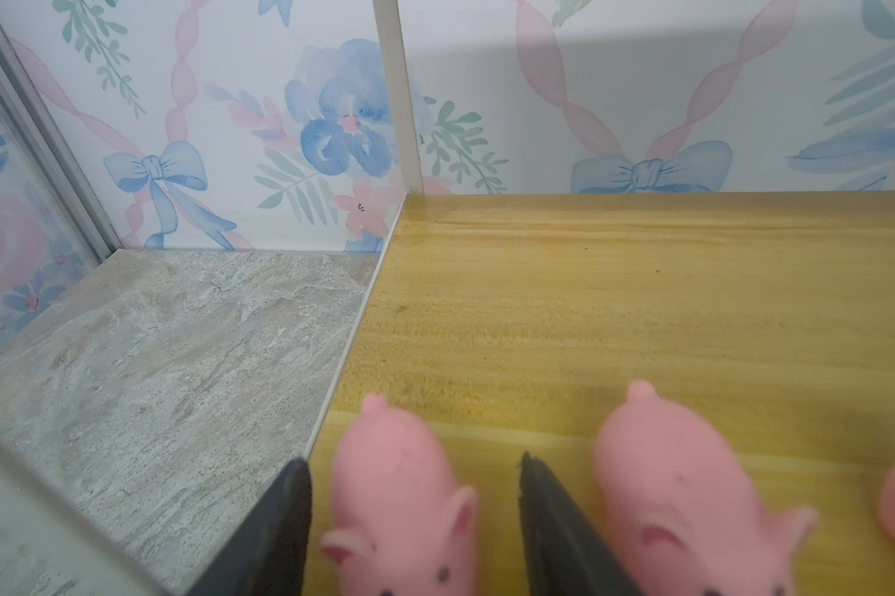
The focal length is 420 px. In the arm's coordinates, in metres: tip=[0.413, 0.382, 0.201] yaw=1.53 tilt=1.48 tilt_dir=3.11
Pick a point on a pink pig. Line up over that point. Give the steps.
Pink pig: at (702, 546)
Where the gripper would land: (420, 536)
Offset right in the picture ≈ 0.055 m
Offset up in the picture ≈ -0.017 m
Picture right, in the arm's axes = (cos(yaw), sin(yaw)) = (cos(1.53), sin(1.53)) = (0.041, 0.999)
Picture up, in the arm's axes = (-sin(yaw), cos(yaw)) = (-0.999, 0.041)
Move = offset right · picture right + offset up · picture up = 0.055 · (0.041, 0.999) + (-0.017) · (-0.999, 0.041) = (0.019, 0.054) m
Target = tip + move = (0.413, 0.382) + (0.019, 0.054) = (0.432, 0.436) m
Length of the move = √(0.019² + 0.054²) = 0.057 m
Lined up already (within 0.02 m)? 0.057 ≥ 0.02, so no
